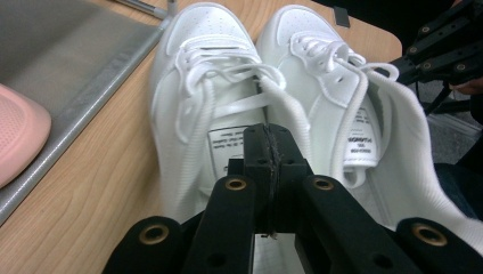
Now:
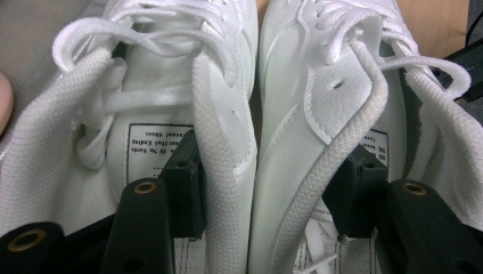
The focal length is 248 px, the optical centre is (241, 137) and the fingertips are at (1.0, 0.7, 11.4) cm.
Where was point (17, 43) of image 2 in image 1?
[55, 85]
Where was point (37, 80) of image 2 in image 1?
[68, 113]
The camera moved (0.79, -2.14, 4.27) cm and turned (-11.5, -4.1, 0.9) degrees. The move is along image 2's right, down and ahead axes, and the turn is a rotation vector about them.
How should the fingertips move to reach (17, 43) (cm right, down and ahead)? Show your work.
In image 1: (55, 85)
Lens distortion: small
With the camera's turn undone = (55, 85) rotated by (11.5, 4.1, -0.9) degrees = (70, 37)
Disparity in x = 70 - 17 = 53 px
Pixels from centre = 70 - 241 = -171 px
Depth = (focal length * move right - pixels from centre * move ahead) / disparity = (248 * 0.79 - (-171) * 4.27) / 53 = (195.92 - (-730.17)) / 53 = 926.09 / 53 = 17.5 cm
Right of the camera = (x - centre x) * depth / focal length = (17 - 241) * 17.5 / 248 = -15.8 cm
Down from the camera = (y - centre y) * depth / focal length = (43 - 137) * 17.5 / 248 = -6.6 cm
From the fingertips = (right, down, depth) - fingertips = (-15.8, -6.6, 17.5) - (1.0, 0.7, 11.4) = (-16.8, -7.3, 6.1) cm
Between the fingers? no
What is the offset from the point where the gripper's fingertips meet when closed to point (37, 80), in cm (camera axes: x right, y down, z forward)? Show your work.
In image 1: (68, 113)
Lens distortion: small
With the camera's turn undone = (68, 113) rotated by (11.5, 4.1, -0.9) degrees = (86, 66)
Disparity in x = 86 - 37 = 49 px
Pixels from centre = 86 - 241 = -155 px
Depth = (focal length * move right - pixels from centre * move ahead) / disparity = (248 * 0.79 - (-155) * 4.27) / 49 = (195.92 - (-661.85)) / 49 = 857.77 / 49 = 17.5 cm
Right of the camera ~ -14.6 cm
Down from the camera ~ -4.1 cm
From the fingertips = (right, down, depth) - fingertips = (-14.6, -4.1, 17.5) - (1.0, 0.7, 11.4) = (-15.6, -4.8, 6.1) cm
Between the fingers? no
